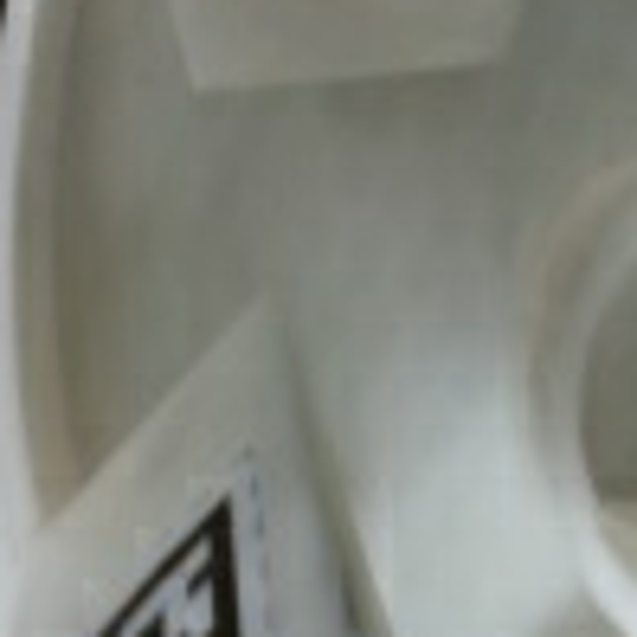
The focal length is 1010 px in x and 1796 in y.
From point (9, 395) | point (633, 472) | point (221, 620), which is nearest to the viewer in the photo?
point (221, 620)

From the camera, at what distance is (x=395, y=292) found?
5.55 inches

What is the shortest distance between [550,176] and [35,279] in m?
0.070

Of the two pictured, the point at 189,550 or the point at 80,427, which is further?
the point at 80,427

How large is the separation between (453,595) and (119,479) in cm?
4.7

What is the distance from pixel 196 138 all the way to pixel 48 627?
4.6 cm

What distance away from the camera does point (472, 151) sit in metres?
0.142

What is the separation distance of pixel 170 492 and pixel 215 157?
1.41 inches

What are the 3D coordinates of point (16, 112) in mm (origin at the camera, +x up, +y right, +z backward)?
(14, -37, -123)

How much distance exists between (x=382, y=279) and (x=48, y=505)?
0.158 ft

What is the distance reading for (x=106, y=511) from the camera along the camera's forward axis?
0.122 metres

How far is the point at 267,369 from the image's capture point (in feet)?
0.394

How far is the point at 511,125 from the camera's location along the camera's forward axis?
0.142 m

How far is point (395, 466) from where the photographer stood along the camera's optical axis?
0.140 meters

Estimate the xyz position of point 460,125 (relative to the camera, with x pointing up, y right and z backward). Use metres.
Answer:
(0.015, 0.020, -0.142)

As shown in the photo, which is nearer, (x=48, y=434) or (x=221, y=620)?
(x=221, y=620)

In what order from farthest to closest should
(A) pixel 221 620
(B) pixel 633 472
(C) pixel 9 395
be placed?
(B) pixel 633 472 → (C) pixel 9 395 → (A) pixel 221 620

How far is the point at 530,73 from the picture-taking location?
0.142 m

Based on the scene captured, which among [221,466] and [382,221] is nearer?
[221,466]

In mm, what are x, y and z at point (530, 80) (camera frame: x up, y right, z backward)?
(18, 29, -142)

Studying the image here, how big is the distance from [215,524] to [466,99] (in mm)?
55

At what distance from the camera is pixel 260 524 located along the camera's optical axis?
4.01 inches

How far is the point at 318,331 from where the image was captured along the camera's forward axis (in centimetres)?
14.1
